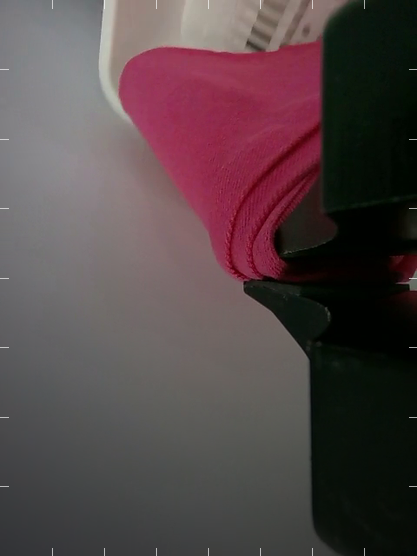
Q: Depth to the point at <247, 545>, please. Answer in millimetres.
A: About 190 mm.
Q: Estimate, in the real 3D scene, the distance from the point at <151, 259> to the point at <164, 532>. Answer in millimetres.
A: Roughly 179 mm in a straight line.
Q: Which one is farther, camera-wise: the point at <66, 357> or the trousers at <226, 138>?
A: The point at <66, 357> is the farther one.
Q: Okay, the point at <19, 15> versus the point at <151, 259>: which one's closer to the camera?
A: The point at <151, 259> is closer.
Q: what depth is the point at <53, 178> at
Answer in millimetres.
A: That's 280 mm.
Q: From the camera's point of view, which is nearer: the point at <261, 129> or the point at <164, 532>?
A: The nearer one is the point at <261, 129>.
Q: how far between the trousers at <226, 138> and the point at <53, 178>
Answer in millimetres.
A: Looks like 188 mm.
